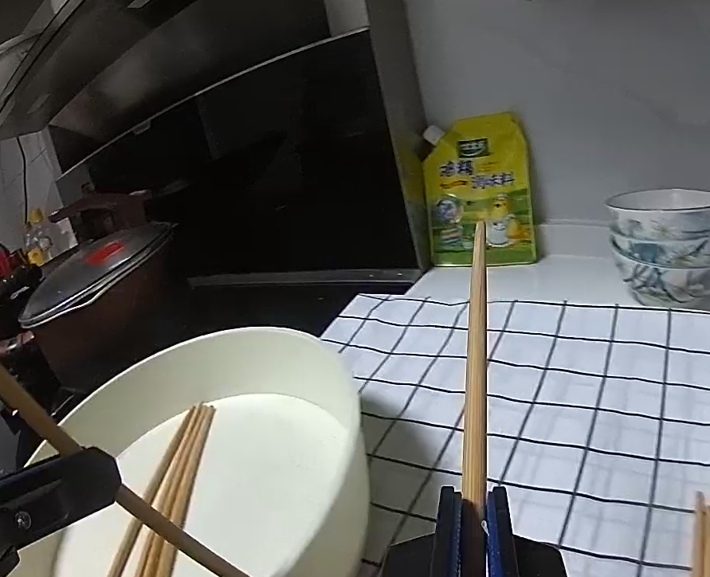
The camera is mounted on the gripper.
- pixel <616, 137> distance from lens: 44.8 centimeters
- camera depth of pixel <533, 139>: 50.3 centimeters
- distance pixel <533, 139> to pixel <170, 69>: 51.5 centimeters
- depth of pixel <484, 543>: 9.8 centimeters
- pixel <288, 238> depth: 66.5 centimeters
